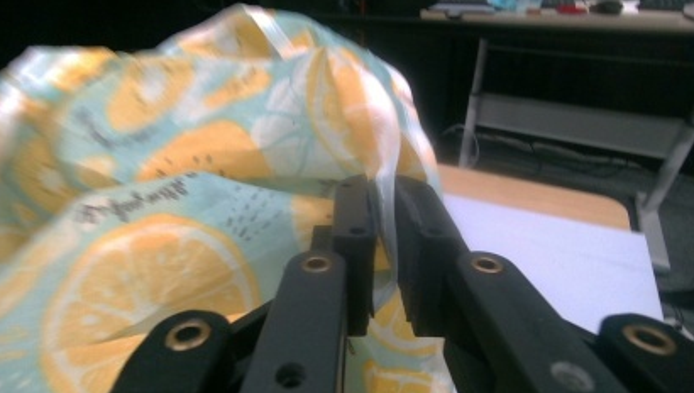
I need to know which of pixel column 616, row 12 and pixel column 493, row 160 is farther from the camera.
Pixel column 493, row 160, I'd say.
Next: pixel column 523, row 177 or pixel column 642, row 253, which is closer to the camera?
Going with pixel column 642, row 253.
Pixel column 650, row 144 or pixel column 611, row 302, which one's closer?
Pretty sure it's pixel column 611, row 302.
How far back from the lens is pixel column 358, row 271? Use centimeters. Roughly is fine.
8 cm, roughly.
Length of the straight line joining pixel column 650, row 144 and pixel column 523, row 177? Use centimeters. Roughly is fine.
About 46 cm apart.
